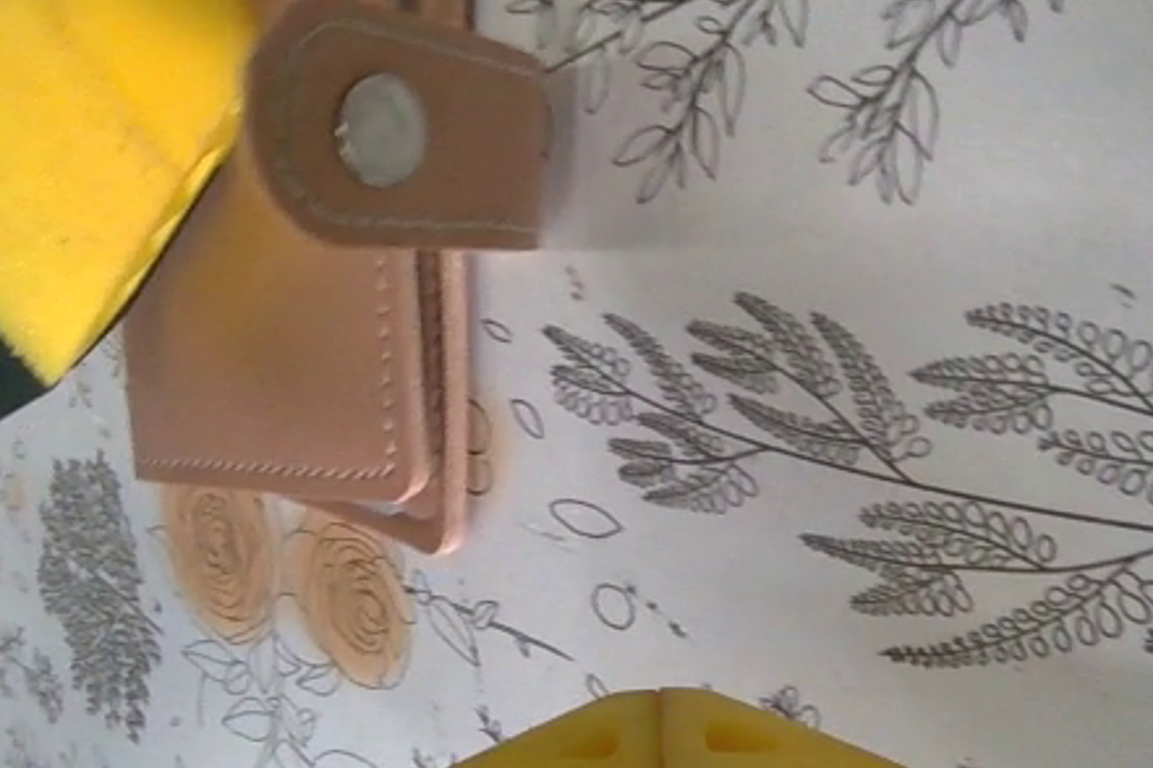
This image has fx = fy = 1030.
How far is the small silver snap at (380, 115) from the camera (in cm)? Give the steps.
Actual size: about 1.0 cm
Endpoints: (380, 74), (380, 186)
Apparent size = 186 - 74 = 112 px
Depth = focal length * actual size / apparent size = 1030 * 1.0 / 112 = 9.2 cm
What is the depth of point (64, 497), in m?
0.229
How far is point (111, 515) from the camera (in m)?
0.214
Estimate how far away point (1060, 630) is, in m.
0.091
